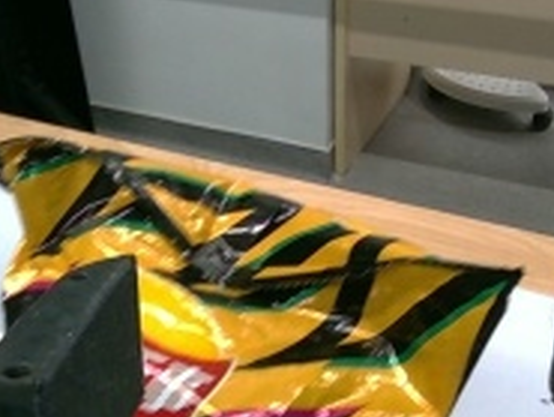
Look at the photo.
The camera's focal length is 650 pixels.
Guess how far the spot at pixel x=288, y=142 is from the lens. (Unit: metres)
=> Approx. 1.712 metres
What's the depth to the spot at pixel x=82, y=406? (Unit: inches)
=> Approx. 3.0 inches
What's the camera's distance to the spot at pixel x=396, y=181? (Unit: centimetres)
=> Approx. 166.9 centimetres
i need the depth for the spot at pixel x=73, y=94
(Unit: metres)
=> Approx. 1.634 metres
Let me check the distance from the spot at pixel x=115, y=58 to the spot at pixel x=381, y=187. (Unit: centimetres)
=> Approx. 78.4 centimetres
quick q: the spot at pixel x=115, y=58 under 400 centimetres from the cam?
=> Yes
